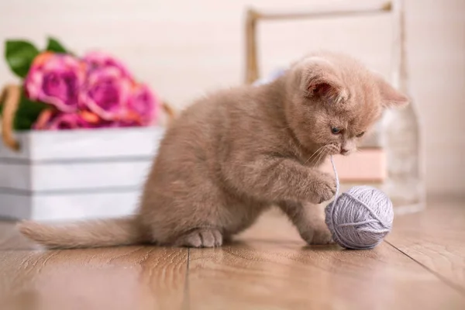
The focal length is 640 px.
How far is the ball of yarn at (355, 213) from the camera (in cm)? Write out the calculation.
Endpoints: (325, 217), (393, 217)
True size ≈ 13.8 cm
Size in the image = 393 - 325 = 68 px
Depth = focal length · true size / size in the image = 640 · 13.8 / 68 = 129.9 cm
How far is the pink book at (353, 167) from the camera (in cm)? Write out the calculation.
Endpoints: (321, 167), (386, 167)
True size ≈ 21.5 cm
Size in the image = 386 - 321 = 65 px
Depth = focal length · true size / size in the image = 640 · 21.5 / 65 = 211.7 cm
